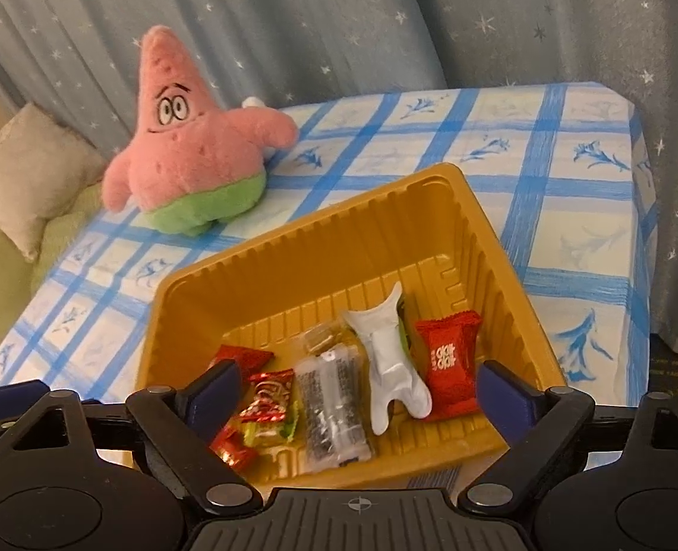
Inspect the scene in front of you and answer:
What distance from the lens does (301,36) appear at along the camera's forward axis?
2.382 ft

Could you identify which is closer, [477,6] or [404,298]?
[404,298]

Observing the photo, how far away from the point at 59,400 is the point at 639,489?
10.9cm

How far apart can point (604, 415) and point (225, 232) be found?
485 mm

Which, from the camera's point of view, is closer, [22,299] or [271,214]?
[271,214]

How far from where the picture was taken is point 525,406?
0.313 ft

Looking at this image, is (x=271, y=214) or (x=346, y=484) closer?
(x=346, y=484)

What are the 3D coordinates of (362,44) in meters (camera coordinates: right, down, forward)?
(0.030, -0.327, 0.573)

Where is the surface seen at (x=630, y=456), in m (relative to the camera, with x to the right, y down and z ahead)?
(0.049, 0.031, 0.059)

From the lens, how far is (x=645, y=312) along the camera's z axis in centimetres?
27.4

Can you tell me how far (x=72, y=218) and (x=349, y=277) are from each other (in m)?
1.00

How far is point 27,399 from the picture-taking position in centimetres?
18.0

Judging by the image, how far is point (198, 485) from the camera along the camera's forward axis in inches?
2.40

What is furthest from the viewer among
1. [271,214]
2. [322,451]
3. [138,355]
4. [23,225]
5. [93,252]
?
[23,225]

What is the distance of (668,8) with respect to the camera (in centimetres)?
34.8

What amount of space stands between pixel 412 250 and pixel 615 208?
7.00 inches

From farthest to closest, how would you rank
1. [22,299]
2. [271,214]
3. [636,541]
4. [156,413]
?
[22,299] > [271,214] > [156,413] > [636,541]

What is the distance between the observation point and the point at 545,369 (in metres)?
0.19

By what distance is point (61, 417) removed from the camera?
0.08 meters

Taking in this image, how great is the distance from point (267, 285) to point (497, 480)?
321 mm

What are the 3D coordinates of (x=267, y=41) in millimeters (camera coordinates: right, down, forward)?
(-134, -423, 724)

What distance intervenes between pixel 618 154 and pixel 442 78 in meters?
0.31

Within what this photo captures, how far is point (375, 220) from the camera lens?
338 millimetres
